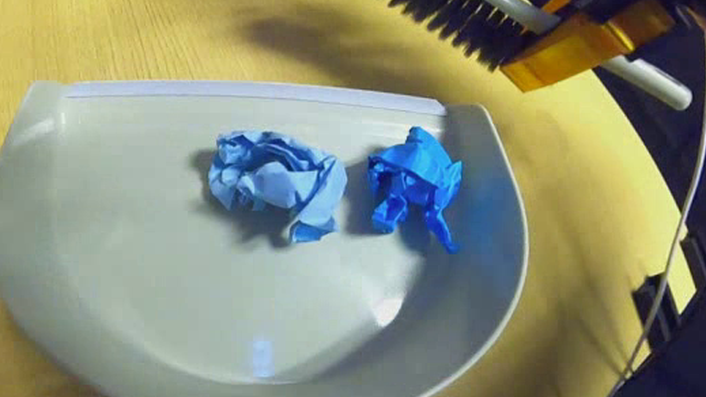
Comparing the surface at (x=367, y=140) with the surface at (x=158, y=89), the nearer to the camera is the surface at (x=158, y=89).
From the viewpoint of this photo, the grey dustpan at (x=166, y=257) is 14.8 cm away.
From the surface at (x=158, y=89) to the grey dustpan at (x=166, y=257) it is 8.0 cm.
